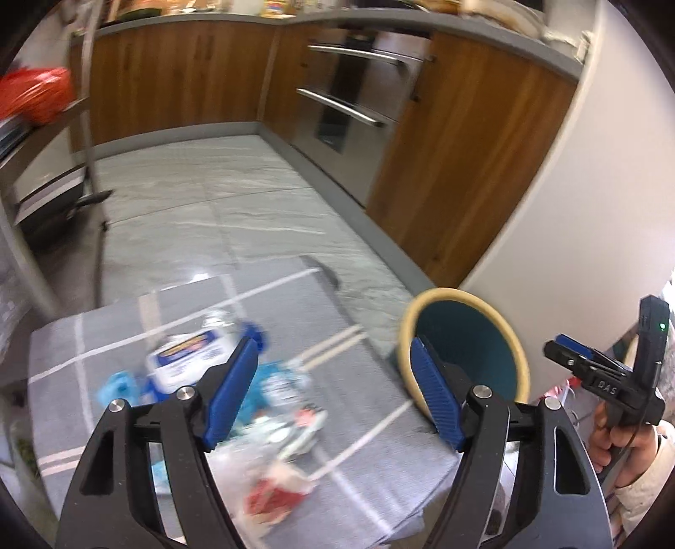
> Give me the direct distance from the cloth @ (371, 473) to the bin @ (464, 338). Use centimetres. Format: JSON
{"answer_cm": 33.3}
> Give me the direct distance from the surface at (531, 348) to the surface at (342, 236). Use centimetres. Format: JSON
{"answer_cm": 67.8}
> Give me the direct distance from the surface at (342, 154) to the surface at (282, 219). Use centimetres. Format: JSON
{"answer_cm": 31.8}
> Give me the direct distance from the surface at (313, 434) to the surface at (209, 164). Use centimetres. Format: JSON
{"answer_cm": 121.8}
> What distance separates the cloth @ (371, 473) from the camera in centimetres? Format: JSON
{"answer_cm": 22.3}
